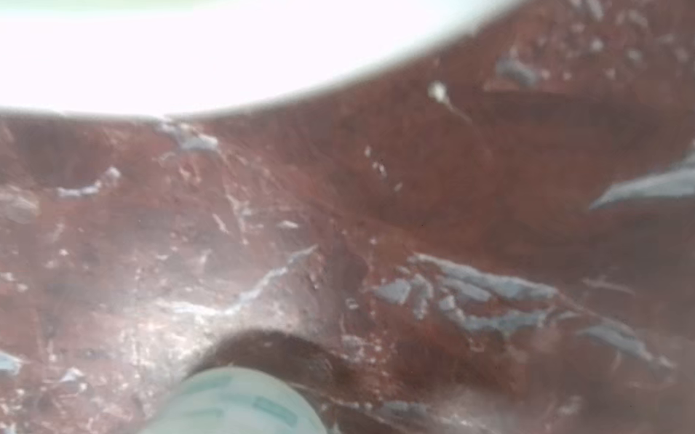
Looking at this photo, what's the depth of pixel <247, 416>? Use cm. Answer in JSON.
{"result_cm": 9.6}
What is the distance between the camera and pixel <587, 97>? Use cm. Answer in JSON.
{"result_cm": 9.2}
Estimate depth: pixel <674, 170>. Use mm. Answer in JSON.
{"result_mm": 93}
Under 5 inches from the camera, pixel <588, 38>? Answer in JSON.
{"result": true}
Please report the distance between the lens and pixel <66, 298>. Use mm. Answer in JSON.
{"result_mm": 111}
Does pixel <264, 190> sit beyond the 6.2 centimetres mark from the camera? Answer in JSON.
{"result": true}
